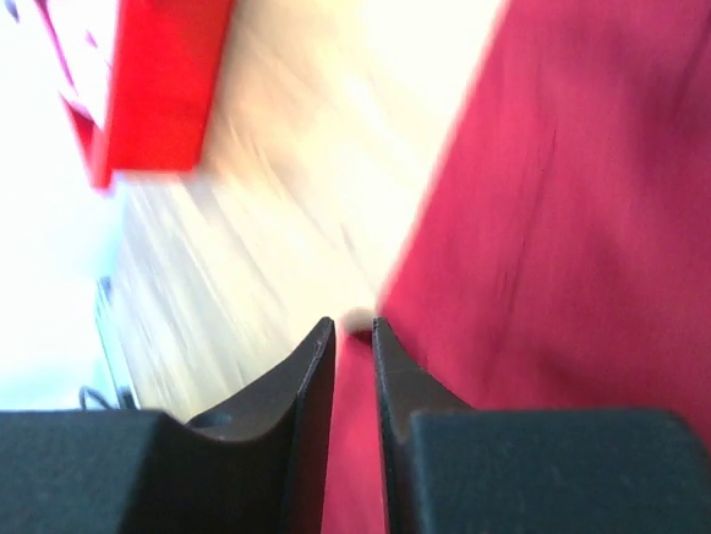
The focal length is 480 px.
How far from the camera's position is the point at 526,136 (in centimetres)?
15.5

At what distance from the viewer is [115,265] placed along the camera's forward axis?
628 mm

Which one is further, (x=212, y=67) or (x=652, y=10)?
(x=212, y=67)

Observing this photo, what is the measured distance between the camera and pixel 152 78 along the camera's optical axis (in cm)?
32.9

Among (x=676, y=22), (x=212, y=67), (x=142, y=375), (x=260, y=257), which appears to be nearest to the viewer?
(x=676, y=22)

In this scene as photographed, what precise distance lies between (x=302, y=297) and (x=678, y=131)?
0.197 m

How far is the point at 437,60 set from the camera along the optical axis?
18.7 cm

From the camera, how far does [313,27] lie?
0.829ft

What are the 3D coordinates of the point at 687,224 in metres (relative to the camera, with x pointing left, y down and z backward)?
(-0.086, -0.011, -0.120)

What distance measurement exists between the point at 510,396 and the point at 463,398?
2.1 cm

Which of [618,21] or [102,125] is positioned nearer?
[618,21]

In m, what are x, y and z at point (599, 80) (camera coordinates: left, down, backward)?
(-0.071, -0.055, -0.137)

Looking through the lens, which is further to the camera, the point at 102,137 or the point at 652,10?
the point at 102,137

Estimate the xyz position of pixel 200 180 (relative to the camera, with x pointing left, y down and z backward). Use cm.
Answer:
(12.4, -6.9, -38.7)

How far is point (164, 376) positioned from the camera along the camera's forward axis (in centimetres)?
48.7

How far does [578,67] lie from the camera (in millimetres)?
141

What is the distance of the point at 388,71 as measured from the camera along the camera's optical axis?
21.0 centimetres

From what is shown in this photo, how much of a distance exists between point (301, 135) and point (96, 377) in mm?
698

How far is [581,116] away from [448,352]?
0.311ft

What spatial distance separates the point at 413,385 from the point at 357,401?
145 mm

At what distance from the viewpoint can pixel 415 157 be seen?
19.9 centimetres

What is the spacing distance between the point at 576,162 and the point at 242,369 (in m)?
0.267

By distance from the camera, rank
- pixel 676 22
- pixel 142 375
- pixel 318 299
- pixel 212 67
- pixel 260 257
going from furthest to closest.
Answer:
pixel 142 375 → pixel 212 67 → pixel 260 257 → pixel 318 299 → pixel 676 22
